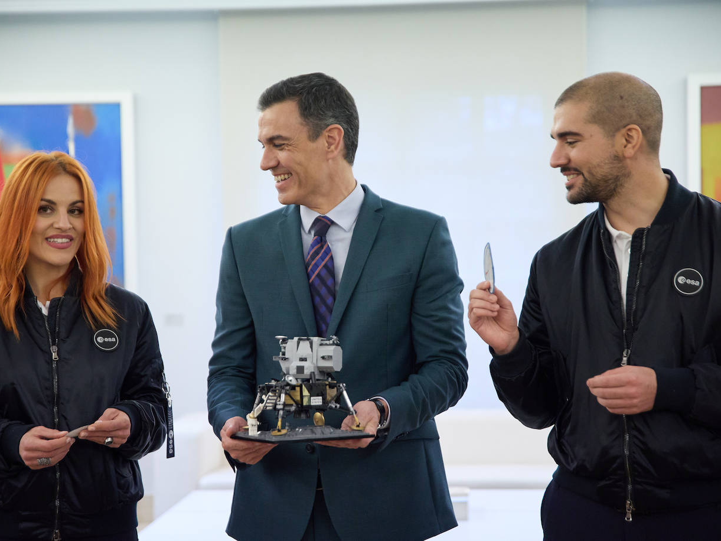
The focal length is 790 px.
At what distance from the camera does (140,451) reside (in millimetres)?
2336

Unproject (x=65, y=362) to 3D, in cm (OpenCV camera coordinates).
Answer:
(-86, 27, 229)

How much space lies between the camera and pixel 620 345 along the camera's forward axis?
2.12m

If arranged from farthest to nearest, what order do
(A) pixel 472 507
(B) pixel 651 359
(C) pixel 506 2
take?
(C) pixel 506 2 > (A) pixel 472 507 > (B) pixel 651 359

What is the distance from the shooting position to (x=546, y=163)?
572 cm

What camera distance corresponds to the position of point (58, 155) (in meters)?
2.41

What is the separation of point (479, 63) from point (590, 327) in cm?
393

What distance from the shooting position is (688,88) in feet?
18.5

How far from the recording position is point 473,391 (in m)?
5.82

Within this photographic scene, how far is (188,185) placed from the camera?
5.95 meters

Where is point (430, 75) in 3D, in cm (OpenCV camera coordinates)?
(51, -141, 577)

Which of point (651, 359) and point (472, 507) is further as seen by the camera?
point (472, 507)

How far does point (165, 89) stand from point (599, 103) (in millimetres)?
4379

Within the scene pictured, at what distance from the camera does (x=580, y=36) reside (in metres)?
5.64

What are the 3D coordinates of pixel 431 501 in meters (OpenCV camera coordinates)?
(0.20, 0.66, 2.26)

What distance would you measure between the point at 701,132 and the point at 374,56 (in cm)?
238

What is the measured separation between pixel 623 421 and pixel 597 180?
2.18 feet

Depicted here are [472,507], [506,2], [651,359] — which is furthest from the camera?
[506,2]

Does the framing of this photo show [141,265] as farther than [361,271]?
Yes

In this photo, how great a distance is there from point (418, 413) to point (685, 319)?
2.41 ft

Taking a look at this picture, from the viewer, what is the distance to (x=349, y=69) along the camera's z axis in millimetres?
5773

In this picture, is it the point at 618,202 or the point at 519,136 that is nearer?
the point at 618,202

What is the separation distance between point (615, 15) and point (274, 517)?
4842mm
